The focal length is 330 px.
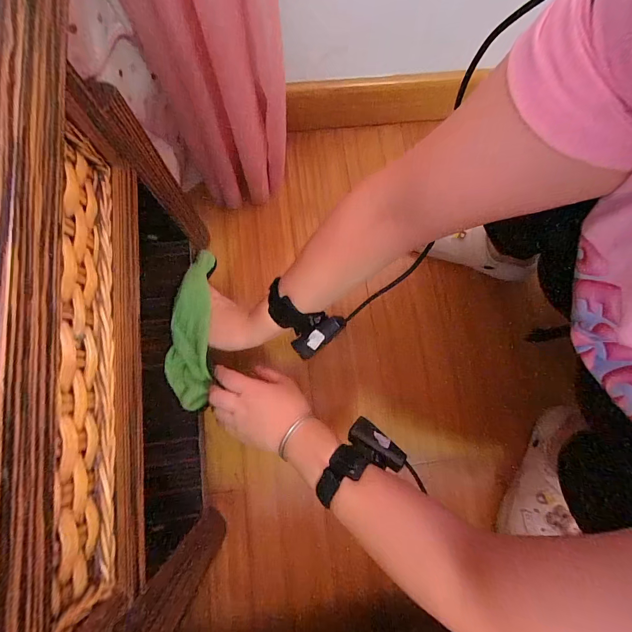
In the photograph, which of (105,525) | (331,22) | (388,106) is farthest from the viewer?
(388,106)

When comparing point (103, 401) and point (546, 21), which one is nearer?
point (546, 21)

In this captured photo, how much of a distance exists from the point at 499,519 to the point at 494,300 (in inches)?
14.04

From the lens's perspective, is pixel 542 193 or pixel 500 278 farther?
pixel 500 278

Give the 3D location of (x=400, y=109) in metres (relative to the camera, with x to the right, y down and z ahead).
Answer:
(0.165, -0.404, 0.654)

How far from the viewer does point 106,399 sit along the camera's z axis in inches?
9.67

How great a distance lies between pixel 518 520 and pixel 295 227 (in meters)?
0.62

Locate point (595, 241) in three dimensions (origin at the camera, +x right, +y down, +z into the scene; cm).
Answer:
(18.9, -5.0, 22.6)

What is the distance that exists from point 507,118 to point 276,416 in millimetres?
346

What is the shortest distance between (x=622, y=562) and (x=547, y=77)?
28.1cm

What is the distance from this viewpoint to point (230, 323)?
43.4cm

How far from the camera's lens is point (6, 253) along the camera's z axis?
149mm

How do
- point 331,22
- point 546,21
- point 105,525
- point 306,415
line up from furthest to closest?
point 331,22
point 306,415
point 105,525
point 546,21

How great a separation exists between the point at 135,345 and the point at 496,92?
334 millimetres

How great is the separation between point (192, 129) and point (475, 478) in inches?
27.98

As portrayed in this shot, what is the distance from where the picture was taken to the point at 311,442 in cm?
37.3

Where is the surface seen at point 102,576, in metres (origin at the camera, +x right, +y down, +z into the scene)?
(-0.139, 0.169, 0.217)

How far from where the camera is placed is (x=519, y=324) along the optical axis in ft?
1.97

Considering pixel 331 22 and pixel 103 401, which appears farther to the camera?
pixel 331 22

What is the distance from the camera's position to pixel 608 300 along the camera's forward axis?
0.766ft

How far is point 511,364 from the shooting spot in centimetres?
60.2

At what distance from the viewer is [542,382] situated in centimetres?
57.7

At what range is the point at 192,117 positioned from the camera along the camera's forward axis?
485mm
